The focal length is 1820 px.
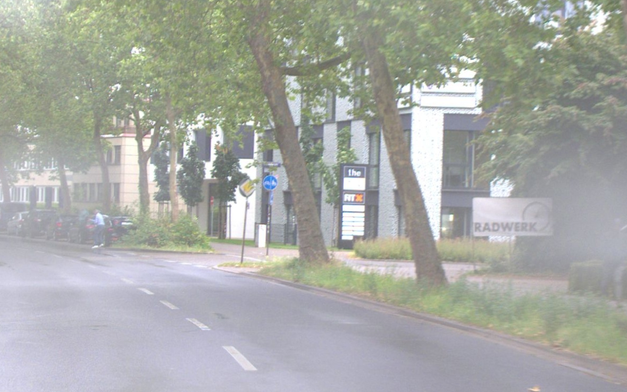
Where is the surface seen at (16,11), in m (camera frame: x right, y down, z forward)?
(-12.09, -7.48, 73.98)

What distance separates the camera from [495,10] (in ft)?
102

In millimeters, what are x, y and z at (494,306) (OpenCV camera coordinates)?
(2597, 1571, 26261)

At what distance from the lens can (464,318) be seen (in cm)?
2713

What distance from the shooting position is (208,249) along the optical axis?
246 ft

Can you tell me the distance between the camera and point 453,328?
25.5m

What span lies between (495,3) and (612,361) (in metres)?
12.3

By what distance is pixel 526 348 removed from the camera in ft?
73.6

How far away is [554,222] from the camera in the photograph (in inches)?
2269

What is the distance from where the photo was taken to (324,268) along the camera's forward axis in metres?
47.1

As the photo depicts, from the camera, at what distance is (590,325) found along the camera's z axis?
24.8 m

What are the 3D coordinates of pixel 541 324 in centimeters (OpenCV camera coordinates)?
(297, 166, 2393)

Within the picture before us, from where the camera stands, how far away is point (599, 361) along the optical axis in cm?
1980
